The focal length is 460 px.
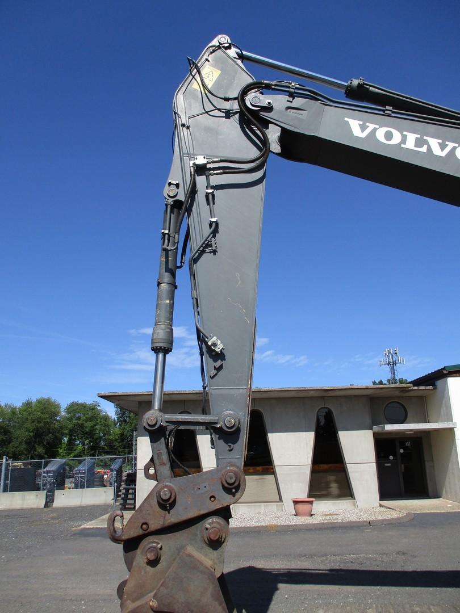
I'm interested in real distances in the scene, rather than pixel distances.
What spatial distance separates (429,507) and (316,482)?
3.58m

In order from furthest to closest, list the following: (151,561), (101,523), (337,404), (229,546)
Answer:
(337,404) > (101,523) > (229,546) > (151,561)

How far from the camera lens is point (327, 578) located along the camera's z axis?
6.40m

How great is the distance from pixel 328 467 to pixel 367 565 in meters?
8.50

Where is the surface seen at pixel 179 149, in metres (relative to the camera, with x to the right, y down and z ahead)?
(-0.48, -1.50, 4.41)

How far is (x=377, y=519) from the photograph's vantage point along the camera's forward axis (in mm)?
12281

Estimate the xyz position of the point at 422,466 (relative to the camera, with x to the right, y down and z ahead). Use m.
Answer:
(7.47, 6.21, 17.94)

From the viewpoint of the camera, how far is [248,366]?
376 centimetres

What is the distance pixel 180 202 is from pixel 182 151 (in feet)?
1.80

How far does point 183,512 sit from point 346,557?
5.93 meters

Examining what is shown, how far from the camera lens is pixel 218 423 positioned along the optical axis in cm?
353

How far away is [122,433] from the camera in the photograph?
77.0m

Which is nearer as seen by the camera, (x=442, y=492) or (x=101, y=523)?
(x=101, y=523)

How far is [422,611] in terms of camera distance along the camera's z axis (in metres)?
4.99

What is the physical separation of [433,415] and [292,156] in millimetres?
15325

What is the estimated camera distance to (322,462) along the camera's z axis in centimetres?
1562

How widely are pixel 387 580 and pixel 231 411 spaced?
4436 millimetres

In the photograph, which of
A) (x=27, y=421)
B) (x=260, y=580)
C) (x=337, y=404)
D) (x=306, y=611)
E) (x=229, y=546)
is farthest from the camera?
(x=27, y=421)

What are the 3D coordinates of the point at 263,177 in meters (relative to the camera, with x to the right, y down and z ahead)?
(0.31, -1.20, 4.32)

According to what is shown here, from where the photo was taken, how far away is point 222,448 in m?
3.51

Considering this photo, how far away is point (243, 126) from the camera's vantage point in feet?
14.5

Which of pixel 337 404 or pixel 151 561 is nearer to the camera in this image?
pixel 151 561
